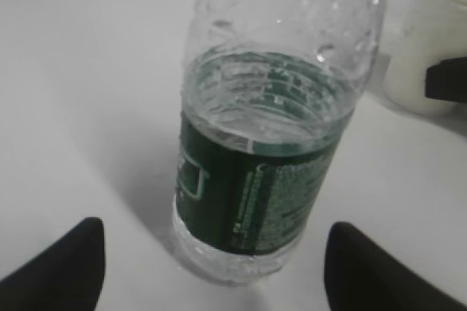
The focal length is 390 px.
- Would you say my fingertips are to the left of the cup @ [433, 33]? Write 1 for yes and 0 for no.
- 1
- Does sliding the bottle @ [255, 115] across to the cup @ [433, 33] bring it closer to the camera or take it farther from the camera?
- Farther
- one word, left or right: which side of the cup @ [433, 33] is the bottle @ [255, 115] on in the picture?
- Left
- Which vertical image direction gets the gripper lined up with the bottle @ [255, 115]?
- Up
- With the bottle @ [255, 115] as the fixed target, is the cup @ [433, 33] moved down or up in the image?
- Down
